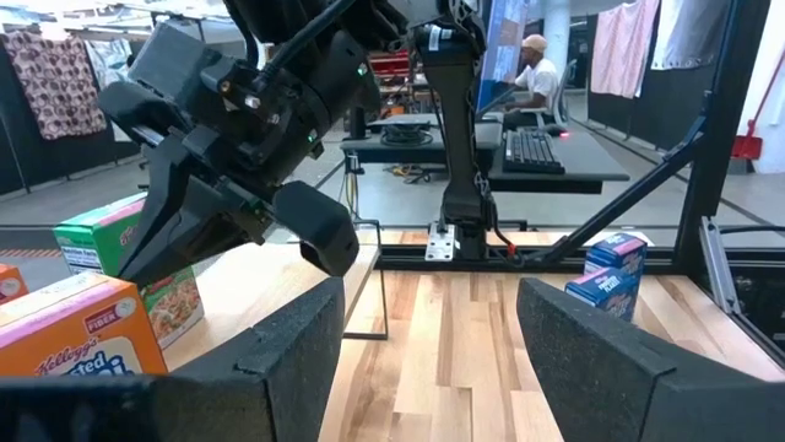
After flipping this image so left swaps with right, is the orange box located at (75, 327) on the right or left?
right
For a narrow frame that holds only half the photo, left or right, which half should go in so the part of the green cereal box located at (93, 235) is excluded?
right
